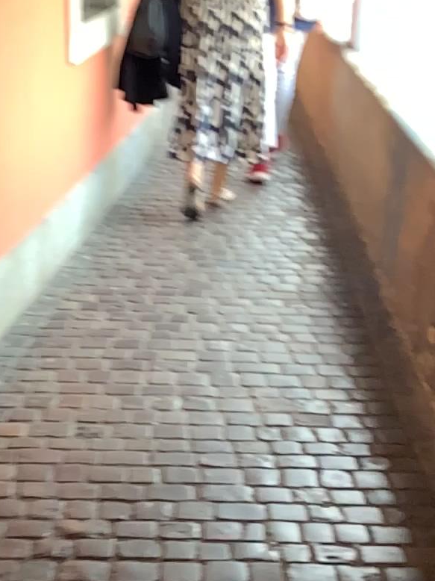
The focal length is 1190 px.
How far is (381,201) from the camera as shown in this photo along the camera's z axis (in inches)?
176

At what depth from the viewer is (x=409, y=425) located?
3.38m

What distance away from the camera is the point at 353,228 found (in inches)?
196

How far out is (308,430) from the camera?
3314mm

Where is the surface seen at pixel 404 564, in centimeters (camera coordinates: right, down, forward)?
(42, 63, 267)

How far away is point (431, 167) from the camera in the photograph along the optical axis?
354 cm

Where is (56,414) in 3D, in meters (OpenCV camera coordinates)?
(-0.46, 0.35, 3.36)

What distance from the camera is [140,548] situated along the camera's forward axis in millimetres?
2693

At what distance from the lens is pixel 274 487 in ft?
9.83

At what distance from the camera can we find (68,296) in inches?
169

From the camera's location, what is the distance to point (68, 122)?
4906 millimetres
